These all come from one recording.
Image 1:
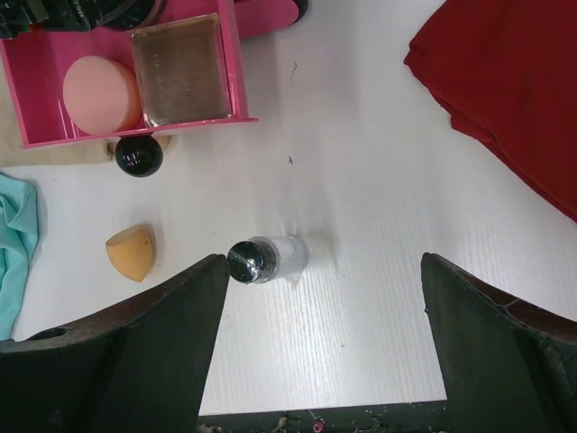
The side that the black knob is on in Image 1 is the left.
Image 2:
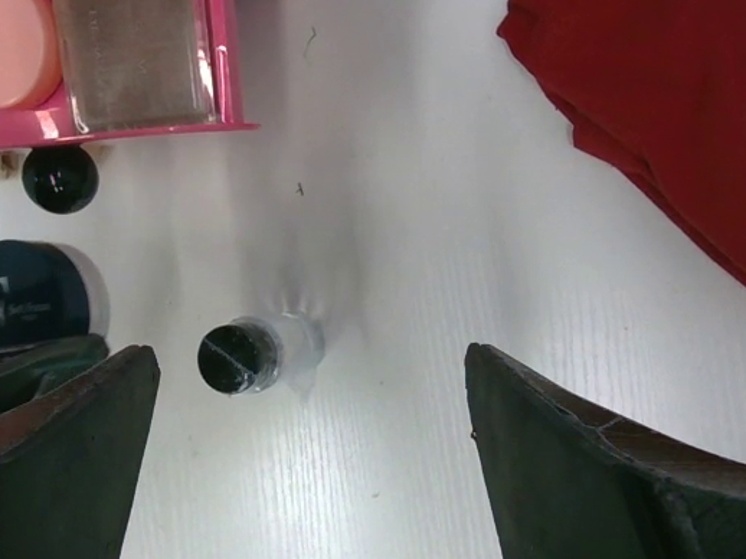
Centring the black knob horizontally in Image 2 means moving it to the right.
